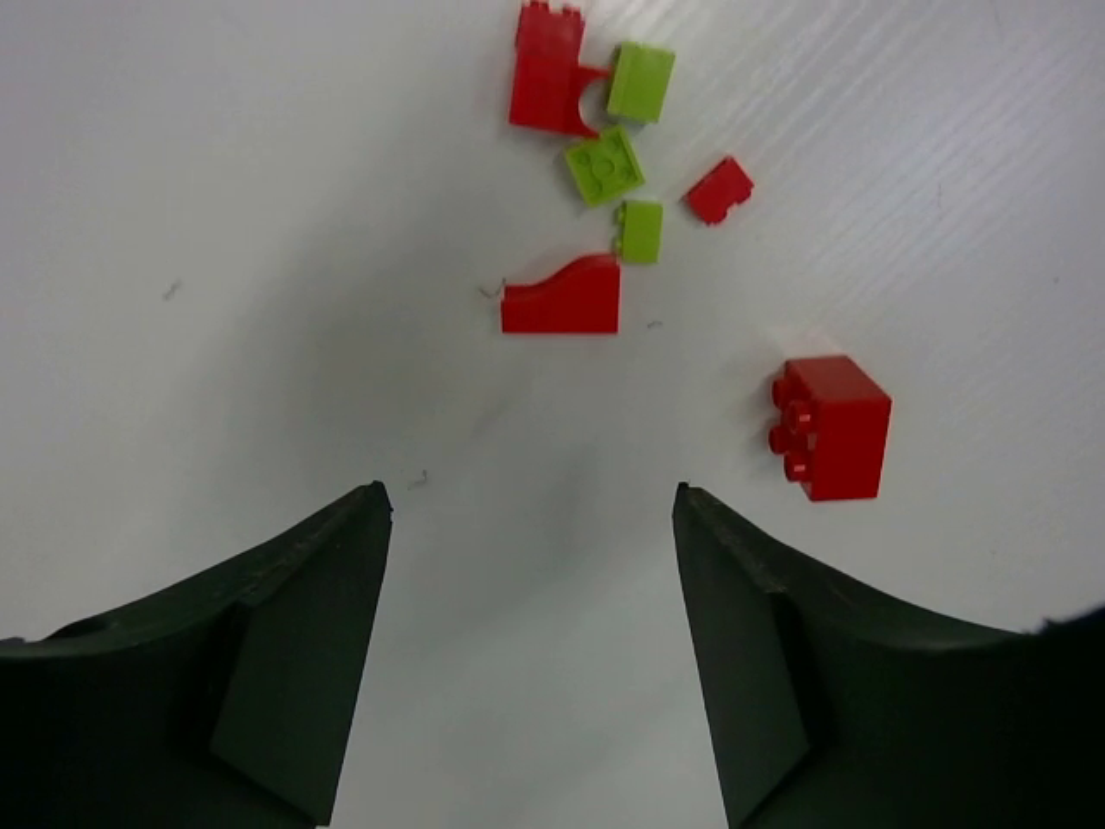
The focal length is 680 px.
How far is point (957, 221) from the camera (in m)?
0.19
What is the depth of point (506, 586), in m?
0.24
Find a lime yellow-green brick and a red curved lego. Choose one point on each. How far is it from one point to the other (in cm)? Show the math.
Lime yellow-green brick: at (605, 164), depth: about 17.1 cm
Red curved lego: at (577, 301), depth: about 18.1 cm
Difference across the image: about 3.4 cm
Depth difference = 18.1 - 17.1 = 1.0 cm
Total distance = sqrt(difference across the image^2 + depth difference^2) = sqrt(3.4^2 + 1.0^2) = 3.5 cm
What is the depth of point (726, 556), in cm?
10.5
